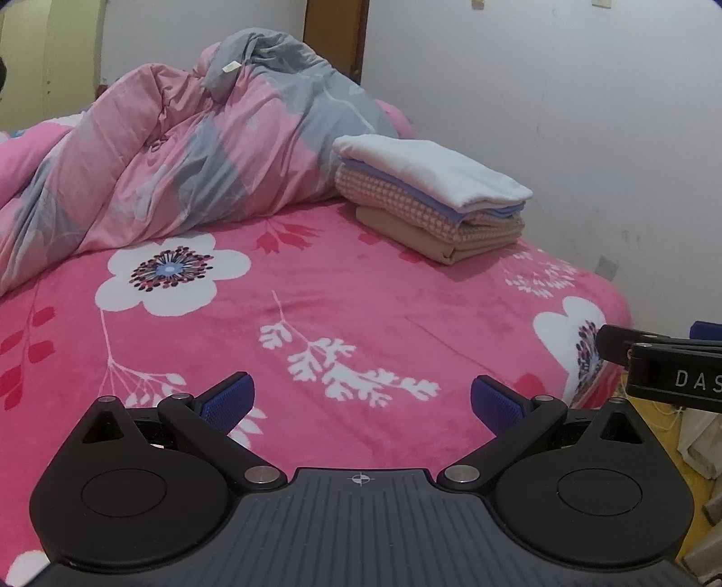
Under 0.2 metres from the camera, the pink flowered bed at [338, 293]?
no
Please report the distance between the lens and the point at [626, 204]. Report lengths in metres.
Maybe 0.945 metres.
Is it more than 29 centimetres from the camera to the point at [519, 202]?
yes
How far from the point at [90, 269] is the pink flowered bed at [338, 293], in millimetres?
The distance is about 417 millimetres.
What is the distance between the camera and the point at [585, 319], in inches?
Depth: 16.9 inches.
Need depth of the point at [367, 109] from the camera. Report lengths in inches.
Depth: 28.2 inches.
